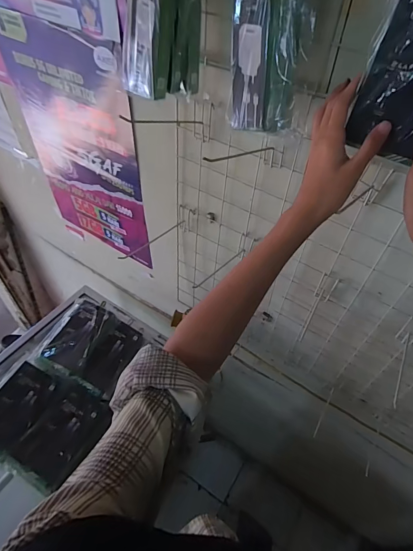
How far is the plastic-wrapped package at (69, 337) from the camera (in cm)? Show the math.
Endpoints: (93, 302), (56, 368)
Actual size ≈ 17.1 cm
Size in pixels = √((93 - 56)² + (368 - 302)²) = 76 px
Focal length ≈ 340 px
Depth = focal length × actual size / size in pixels = 340 × 17.1 / 76 = 76.5 cm
